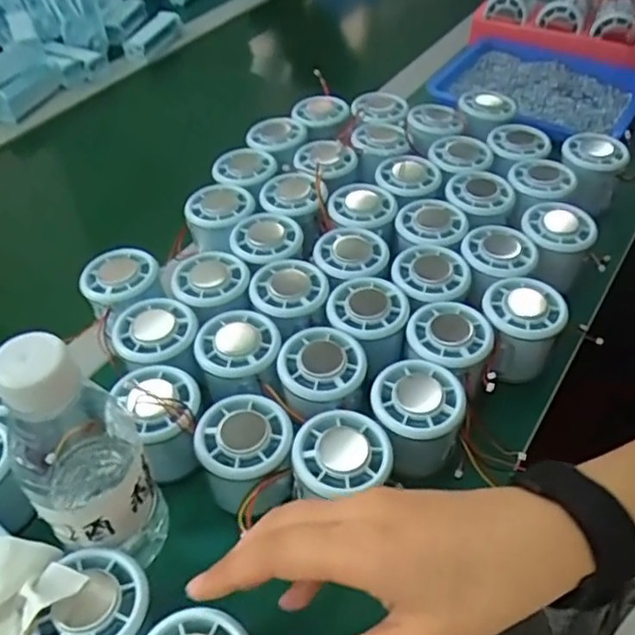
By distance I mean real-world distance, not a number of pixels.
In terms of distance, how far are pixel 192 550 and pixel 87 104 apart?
63.6 centimetres

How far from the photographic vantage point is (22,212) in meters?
0.85

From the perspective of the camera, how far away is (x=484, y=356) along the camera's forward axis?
1.363ft

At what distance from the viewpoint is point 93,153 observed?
882 mm

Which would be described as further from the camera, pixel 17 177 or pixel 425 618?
pixel 17 177

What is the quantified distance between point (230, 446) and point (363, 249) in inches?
7.43

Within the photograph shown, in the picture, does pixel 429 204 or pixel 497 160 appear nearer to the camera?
pixel 429 204

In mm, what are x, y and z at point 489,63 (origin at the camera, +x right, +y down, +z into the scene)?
(213, -315, 788)

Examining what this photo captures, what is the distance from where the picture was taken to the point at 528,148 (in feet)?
1.91

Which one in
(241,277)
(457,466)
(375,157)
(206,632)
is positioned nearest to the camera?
(206,632)

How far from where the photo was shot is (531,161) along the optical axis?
1.854 ft

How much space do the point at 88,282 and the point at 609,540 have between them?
37.4 cm

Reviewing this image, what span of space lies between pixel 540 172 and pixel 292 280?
25.0 centimetres

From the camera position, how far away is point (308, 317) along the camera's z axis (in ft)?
1.49

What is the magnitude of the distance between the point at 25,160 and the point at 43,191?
5.8 centimetres

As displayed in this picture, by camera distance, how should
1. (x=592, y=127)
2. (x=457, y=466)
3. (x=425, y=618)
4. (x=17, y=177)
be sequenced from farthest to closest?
(x=17, y=177) > (x=592, y=127) > (x=457, y=466) > (x=425, y=618)

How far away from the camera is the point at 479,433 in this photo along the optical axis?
418mm

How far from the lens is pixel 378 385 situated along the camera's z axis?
40.1cm

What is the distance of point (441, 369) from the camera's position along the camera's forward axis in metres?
0.41

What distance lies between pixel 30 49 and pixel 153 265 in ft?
1.56

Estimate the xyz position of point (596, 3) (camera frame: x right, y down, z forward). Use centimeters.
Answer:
(35.5, -40.0, 80.8)

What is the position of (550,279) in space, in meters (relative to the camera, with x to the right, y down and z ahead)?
(0.185, -0.030, 0.504)

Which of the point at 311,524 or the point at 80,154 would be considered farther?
the point at 80,154
